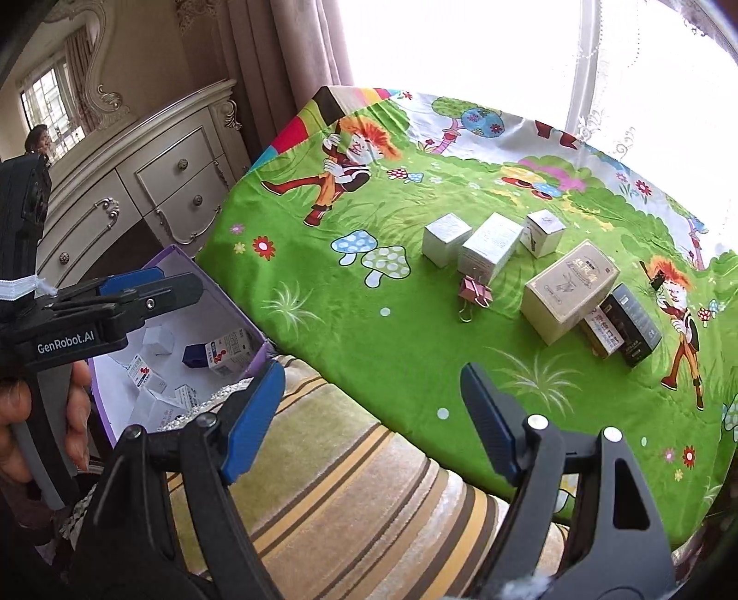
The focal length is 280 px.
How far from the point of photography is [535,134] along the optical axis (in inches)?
18.48

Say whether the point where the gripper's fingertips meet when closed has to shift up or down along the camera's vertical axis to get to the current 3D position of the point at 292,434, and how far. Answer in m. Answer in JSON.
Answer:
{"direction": "down", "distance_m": 0.056}

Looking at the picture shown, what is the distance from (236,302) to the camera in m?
0.30

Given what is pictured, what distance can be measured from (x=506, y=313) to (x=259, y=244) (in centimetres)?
29.8

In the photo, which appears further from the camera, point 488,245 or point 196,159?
point 196,159

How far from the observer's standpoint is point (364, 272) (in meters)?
0.31

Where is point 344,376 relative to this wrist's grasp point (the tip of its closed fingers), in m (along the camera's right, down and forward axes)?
(-0.027, 0.042, 0.111)

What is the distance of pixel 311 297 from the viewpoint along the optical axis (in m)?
0.29

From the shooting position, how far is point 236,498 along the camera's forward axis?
11.0 centimetres

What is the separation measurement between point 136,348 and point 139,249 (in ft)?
0.94

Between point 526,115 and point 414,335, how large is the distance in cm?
63.3

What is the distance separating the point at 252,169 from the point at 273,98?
1.154 ft

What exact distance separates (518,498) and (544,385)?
0.716ft

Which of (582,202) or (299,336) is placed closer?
(299,336)

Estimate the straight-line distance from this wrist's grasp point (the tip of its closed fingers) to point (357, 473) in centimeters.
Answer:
7.5

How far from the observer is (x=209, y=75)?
66.5cm

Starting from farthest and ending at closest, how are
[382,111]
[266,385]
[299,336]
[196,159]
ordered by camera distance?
[196,159]
[382,111]
[299,336]
[266,385]

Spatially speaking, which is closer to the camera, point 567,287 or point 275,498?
point 275,498

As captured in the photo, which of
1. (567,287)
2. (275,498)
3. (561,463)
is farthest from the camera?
(567,287)

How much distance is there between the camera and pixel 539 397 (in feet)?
0.68

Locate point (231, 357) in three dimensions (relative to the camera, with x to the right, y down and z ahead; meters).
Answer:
(-0.188, 0.093, 0.335)

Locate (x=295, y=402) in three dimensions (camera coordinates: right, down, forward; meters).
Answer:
(-0.055, 0.082, 0.183)

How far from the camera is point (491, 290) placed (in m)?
0.28

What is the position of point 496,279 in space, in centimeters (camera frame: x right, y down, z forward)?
(13.6, -0.8, 29.4)

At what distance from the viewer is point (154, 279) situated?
7.07 inches

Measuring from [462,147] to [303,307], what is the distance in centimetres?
45.4

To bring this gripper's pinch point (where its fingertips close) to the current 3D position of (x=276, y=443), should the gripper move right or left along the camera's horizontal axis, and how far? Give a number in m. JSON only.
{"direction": "left", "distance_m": 0.060}
